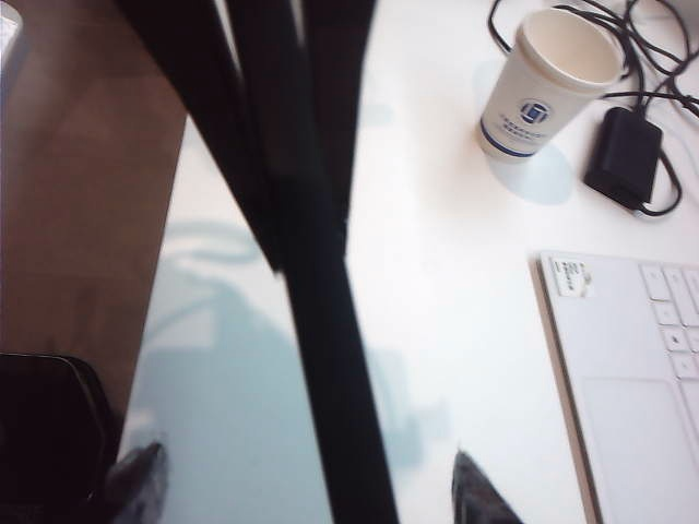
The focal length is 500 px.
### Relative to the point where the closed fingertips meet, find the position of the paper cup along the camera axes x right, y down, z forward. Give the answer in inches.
(5.0, -5.9, 9.7)

